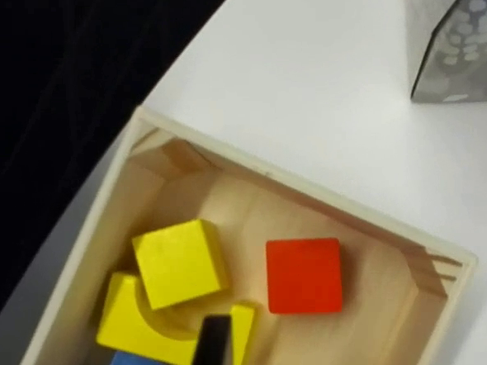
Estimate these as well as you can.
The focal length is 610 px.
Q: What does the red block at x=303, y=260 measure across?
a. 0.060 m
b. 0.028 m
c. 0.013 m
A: b
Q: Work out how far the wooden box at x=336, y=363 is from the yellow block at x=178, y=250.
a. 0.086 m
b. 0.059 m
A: a
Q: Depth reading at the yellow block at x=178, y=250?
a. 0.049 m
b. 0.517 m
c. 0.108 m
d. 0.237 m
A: d
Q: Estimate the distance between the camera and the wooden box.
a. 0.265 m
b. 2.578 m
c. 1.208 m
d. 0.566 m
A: a
